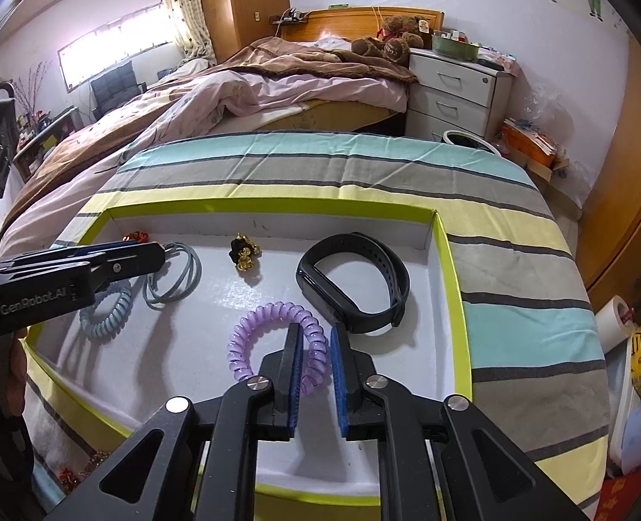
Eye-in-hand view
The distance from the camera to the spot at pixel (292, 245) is 17.7 centimetres.
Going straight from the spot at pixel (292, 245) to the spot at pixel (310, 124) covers 79.5 centimetres.
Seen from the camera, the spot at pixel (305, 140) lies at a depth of 28.3 centimetres.
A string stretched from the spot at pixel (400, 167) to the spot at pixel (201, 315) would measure 21.6 centimetres.
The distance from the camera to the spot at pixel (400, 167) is 23.8 centimetres.
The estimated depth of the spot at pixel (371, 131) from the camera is 106.4 centimetres.
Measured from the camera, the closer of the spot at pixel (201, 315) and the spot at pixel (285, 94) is the spot at pixel (201, 315).
